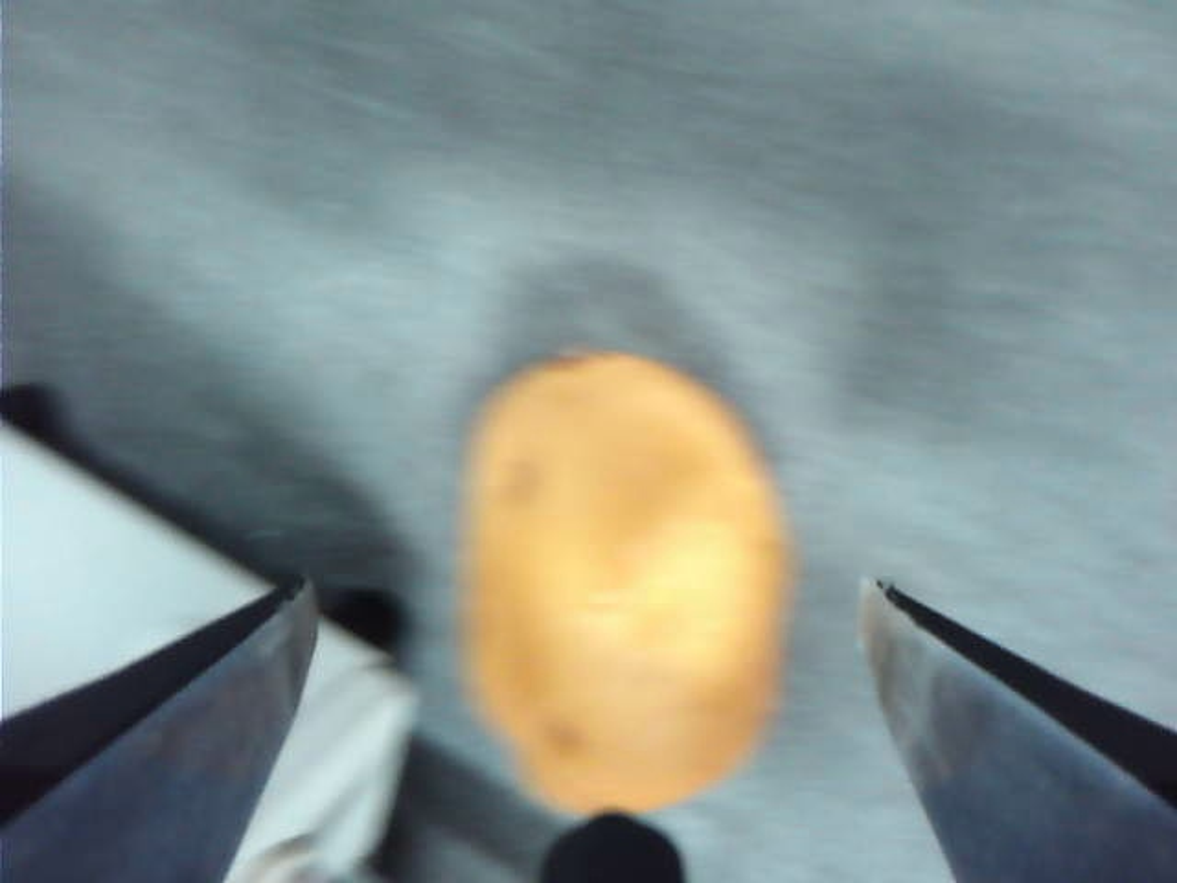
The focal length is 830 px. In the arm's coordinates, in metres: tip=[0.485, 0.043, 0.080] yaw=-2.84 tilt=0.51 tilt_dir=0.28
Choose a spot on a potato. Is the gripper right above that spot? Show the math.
Potato: at (628, 556)
Where the gripper would land: (630, 572)
Error right in the image ≈ -0.001 m
Error up in the image ≈ 0.003 m
Image right, in the arm's axes = (cos(yaw), sin(yaw)) = (cos(-2.84), sin(-2.84)) = (-0.955, -0.297)
Image up, in the arm's axes = (-sin(yaw), cos(yaw)) = (0.297, -0.955)
Move = error right · image right + error up · image up = -0.001 · (-0.955, -0.297) + 0.003 · (0.297, -0.955) = (0.002, -0.003) m
Goal = tip + move = (0.485, 0.043) + (0.002, -0.003) = (0.487, 0.040) m
Length of the move = √(0.002² + (-0.003)²) = 0.004 m
Lined up (within 0.02 m)? 0.004 < 0.02, so yes
